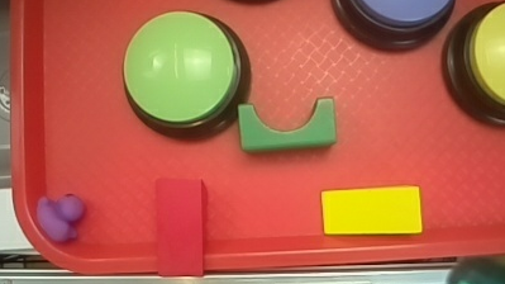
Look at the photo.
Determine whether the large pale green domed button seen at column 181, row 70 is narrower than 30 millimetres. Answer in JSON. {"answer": false}
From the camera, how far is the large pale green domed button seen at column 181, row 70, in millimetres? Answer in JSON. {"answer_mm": 254}
